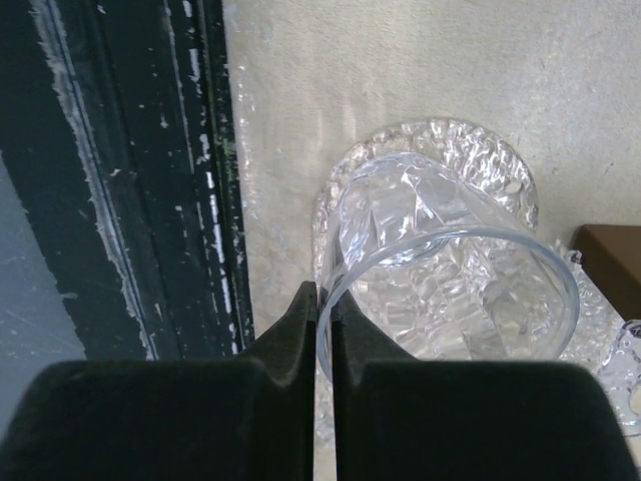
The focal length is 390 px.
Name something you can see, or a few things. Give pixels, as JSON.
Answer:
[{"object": "clear plastic cup", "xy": [451, 261]}, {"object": "clear textured tray", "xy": [471, 145]}]

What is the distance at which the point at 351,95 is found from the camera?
0.182 metres

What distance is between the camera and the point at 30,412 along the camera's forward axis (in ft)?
0.104

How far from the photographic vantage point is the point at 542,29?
6.37 inches

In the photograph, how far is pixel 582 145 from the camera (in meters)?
0.186

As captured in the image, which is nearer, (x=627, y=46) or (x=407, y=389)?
(x=407, y=389)

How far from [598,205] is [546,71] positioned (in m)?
0.077

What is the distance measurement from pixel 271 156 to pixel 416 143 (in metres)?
0.072

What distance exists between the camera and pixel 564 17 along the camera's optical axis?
159 millimetres

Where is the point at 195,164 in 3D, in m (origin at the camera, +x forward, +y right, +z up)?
(0.203, -0.068, 0.042)

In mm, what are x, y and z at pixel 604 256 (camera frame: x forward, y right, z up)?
(187, 134, -5)

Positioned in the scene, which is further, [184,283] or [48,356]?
[48,356]

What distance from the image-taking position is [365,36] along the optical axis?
0.168 m

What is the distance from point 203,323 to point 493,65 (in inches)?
8.77

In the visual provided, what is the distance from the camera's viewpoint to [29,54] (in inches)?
6.90

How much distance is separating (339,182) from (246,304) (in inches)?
4.11

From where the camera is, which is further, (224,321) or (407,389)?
(224,321)

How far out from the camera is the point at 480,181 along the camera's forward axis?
0.199m
